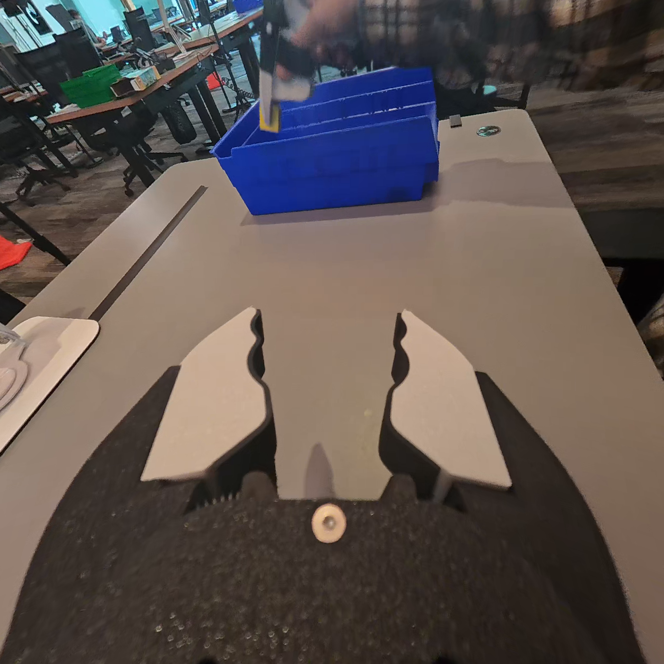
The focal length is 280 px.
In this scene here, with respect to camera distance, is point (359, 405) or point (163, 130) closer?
point (359, 405)

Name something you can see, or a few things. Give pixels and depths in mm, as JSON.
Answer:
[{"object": "grey table", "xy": [467, 251], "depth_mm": 309}]

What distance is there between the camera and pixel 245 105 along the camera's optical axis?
3269 millimetres

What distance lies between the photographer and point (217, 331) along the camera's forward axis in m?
0.105

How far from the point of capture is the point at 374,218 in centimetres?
38.1

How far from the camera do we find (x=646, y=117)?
5.438 ft

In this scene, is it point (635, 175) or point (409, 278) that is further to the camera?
point (635, 175)

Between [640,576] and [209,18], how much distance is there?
3.440 metres

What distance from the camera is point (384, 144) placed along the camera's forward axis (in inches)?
12.80

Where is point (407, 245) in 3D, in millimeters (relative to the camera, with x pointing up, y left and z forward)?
(104, -92, 336)

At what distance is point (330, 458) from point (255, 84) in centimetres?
437.2

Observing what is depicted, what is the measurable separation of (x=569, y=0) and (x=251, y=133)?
0.403m

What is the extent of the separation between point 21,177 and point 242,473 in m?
5.884

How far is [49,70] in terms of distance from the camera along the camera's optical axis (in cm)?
224.0

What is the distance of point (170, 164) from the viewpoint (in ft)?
9.530

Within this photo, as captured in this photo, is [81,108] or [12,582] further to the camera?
[81,108]

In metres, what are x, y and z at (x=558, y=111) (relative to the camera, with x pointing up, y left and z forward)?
(1.513, -1.553, 1.909)

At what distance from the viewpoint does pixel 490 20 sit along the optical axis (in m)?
0.255
